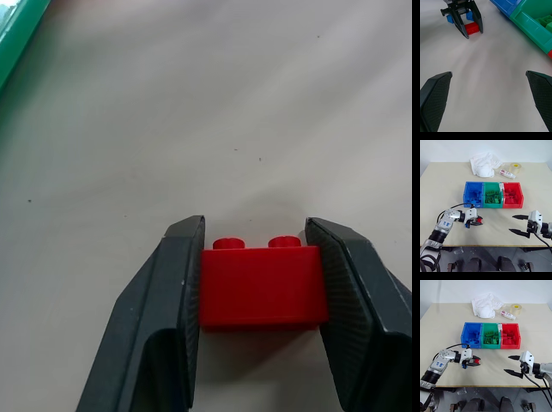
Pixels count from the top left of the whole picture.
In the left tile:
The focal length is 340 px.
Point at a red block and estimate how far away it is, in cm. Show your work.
Position in the image: (264, 285)
Edge pixels: (263, 247), (263, 330)
Span in the image = 330 - 247 = 83 px
True span ~ 2.2 cm
Distance from the camera = focal length * true span / span in the image = 340 * 2.2 / 83 = 9.0 cm
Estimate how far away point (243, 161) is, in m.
0.12
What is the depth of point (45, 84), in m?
0.14
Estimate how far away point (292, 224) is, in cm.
9.8
